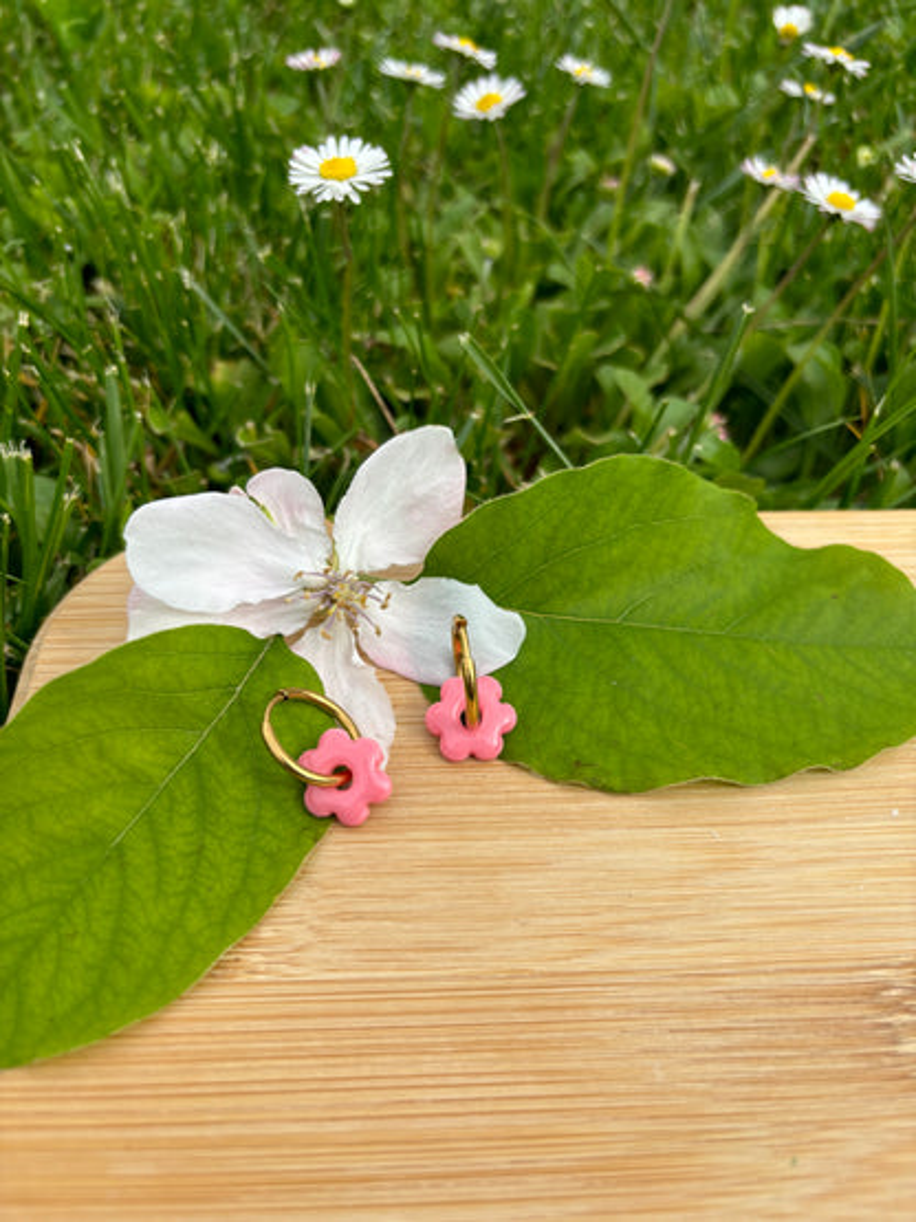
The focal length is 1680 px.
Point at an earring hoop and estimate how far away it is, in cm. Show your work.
Location: (465, 670)
Endpoints: (456, 615), (476, 727)
Span in the image = √((476 - 456)² + (727 - 615)²) = 114 px
Real span ≈ 1.5 cm
Distance = focal length × real span / span in the image = 1680 × 1.5 / 114 = 22.1 cm
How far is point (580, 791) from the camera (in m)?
0.22
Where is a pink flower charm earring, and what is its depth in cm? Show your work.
Location: (470, 707)
Endpoints: (459, 615), (476, 758)
Span in the image = √((476 - 459)² + (758 - 615)²) = 144 px
Real span ≈ 1.9 cm
Distance = focal length × real span / span in the image = 1680 × 1.9 / 144 = 22.2 cm
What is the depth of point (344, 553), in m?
0.23
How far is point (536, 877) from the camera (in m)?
0.21
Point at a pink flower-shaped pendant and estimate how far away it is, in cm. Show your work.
Location: (360, 776)
Endpoints: (335, 727), (355, 826)
Span in the image = √((355 - 335)² + (826 - 727)²) = 101 px
Real span ≈ 1.3 cm
Distance = focal length × real span / span in the image = 1680 × 1.3 / 101 = 21.6 cm
